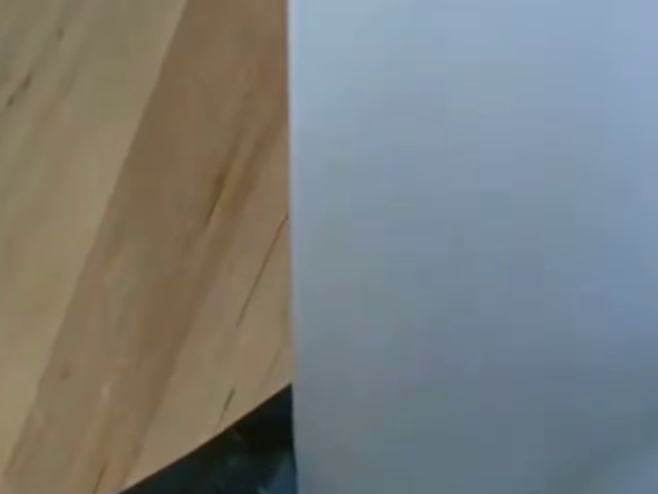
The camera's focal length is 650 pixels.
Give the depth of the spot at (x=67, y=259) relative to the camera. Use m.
0.166 meters

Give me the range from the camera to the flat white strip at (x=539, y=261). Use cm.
6.9 centimeters

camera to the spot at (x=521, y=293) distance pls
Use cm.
7.0 centimeters

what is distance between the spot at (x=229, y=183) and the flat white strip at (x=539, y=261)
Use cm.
10.0 centimeters

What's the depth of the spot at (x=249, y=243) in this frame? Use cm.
15.9 centimeters

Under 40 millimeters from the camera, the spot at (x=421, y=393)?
no

